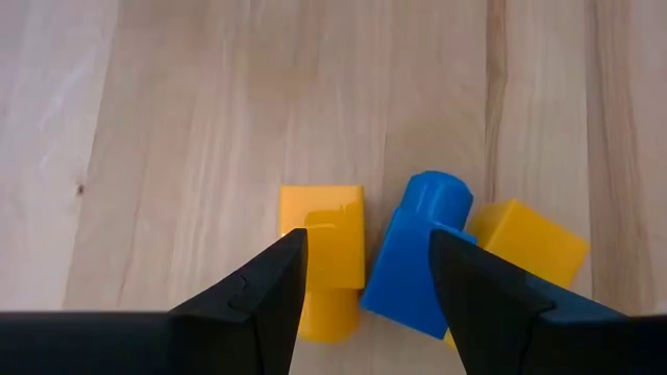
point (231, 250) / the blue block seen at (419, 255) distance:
8.3 cm
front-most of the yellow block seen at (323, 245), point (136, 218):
The yellow block seen at (323, 245)
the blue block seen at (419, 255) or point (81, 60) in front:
The blue block seen at (419, 255)
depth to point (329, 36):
16.5 cm
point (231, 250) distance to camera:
15.1 cm
